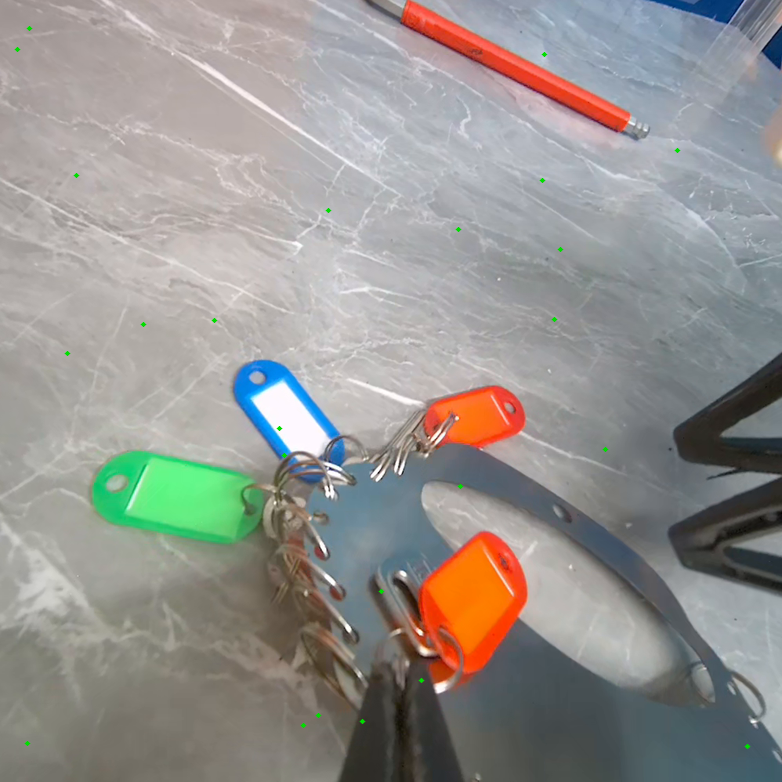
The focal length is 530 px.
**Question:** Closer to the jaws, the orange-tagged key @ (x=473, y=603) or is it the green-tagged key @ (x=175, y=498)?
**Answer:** closer: the orange-tagged key

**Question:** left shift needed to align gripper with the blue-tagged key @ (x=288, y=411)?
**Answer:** yes

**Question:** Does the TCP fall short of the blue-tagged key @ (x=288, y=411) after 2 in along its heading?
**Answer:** yes

